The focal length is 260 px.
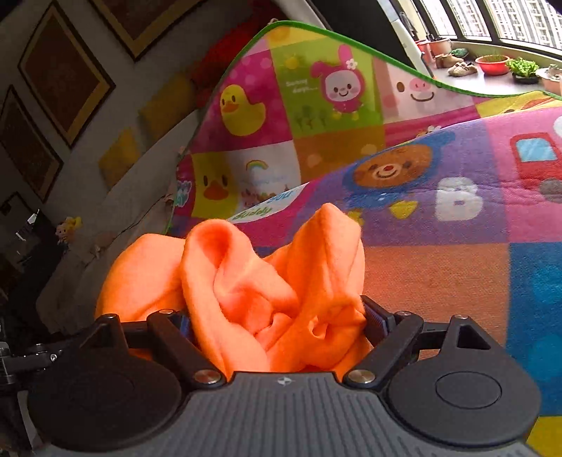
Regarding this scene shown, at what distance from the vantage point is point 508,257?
109 mm

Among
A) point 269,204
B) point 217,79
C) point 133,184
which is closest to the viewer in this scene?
point 269,204

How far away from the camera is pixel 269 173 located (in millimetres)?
549

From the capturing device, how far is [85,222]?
172.3cm

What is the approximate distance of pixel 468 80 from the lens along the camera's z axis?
1449 mm

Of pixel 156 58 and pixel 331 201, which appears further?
pixel 156 58

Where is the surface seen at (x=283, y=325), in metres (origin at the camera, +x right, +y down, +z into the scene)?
(0.000, 0.040, 0.115)

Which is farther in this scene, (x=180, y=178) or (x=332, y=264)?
(x=180, y=178)

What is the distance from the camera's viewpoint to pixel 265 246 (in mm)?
260

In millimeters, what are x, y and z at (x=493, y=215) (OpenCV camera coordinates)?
(137, -15, 130)

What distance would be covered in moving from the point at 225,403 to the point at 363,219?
0.583 feet

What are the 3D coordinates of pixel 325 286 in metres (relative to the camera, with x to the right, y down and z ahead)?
(0.017, 0.020, 0.109)

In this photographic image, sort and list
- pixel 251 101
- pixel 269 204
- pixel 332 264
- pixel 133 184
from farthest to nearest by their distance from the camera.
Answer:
pixel 133 184 > pixel 251 101 > pixel 269 204 > pixel 332 264

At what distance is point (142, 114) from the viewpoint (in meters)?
1.20

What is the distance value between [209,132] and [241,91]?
16.4cm

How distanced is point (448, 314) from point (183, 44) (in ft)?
4.97

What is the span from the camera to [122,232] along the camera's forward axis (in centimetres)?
143.4

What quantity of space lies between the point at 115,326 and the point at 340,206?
0.660 ft

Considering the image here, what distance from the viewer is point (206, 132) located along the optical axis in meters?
0.60

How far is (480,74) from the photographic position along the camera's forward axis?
4.645ft

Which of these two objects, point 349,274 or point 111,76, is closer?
point 349,274

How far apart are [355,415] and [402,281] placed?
117 mm

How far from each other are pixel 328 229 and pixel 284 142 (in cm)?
42.8
